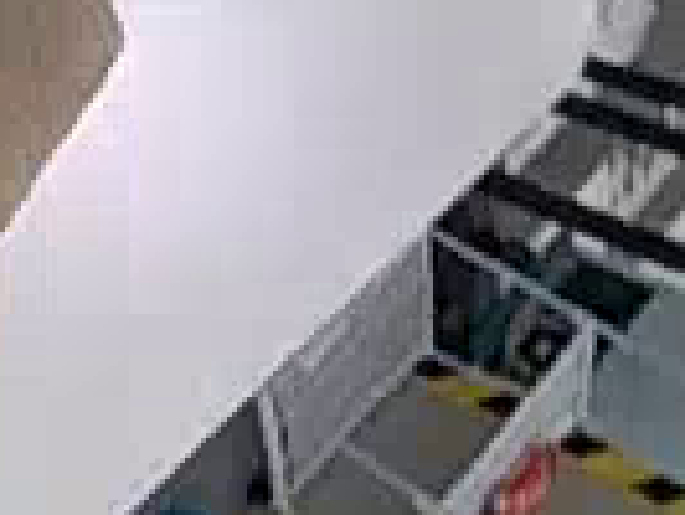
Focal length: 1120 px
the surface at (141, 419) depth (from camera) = 0.55 m.
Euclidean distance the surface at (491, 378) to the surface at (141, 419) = 2.06 m.
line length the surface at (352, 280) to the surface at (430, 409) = 1.93 m.
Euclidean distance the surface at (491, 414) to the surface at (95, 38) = 2.21 m.
